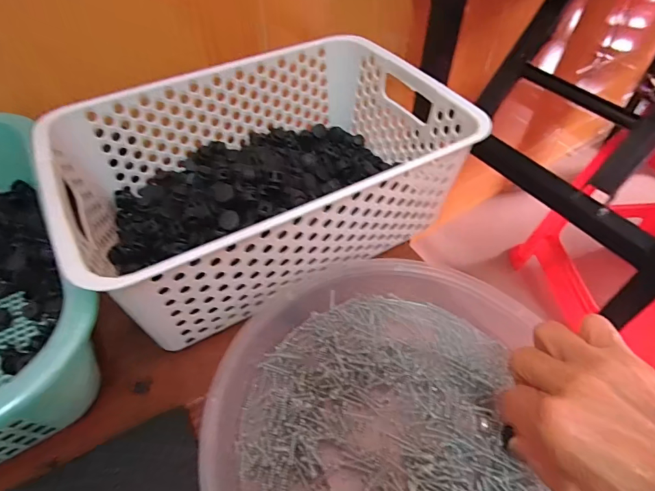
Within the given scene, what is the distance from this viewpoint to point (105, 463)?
9.70 inches

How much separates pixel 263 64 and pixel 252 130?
6.7cm

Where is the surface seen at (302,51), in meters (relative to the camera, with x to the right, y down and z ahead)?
(-0.026, -0.195, 0.404)

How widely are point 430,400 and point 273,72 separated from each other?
1.080 ft

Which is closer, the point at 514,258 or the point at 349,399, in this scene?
the point at 349,399

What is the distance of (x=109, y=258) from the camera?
1.014 feet

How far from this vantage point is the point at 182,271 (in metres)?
0.238

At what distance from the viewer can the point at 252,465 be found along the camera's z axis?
0.247 metres

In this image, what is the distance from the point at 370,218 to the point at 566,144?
1.204m

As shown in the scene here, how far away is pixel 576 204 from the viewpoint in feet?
1.480

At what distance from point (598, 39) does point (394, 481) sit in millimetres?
1485

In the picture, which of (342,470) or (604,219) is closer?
(342,470)

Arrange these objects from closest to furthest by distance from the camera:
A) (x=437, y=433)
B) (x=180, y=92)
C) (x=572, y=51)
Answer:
(x=437, y=433)
(x=180, y=92)
(x=572, y=51)

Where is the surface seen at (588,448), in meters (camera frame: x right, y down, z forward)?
(0.117, 0.091, 0.185)

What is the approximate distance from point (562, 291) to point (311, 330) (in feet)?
2.511

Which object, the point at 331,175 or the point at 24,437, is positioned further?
the point at 331,175

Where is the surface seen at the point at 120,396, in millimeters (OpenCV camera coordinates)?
(-149, 108, 286)

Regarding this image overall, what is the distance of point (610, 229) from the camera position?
0.427 meters

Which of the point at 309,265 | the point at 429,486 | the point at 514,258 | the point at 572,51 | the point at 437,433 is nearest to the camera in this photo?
the point at 429,486

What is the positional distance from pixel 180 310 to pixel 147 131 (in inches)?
7.73

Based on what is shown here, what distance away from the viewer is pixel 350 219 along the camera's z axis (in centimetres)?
29.0

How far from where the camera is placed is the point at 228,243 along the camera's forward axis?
0.784ft

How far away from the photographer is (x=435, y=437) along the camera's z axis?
0.264 metres
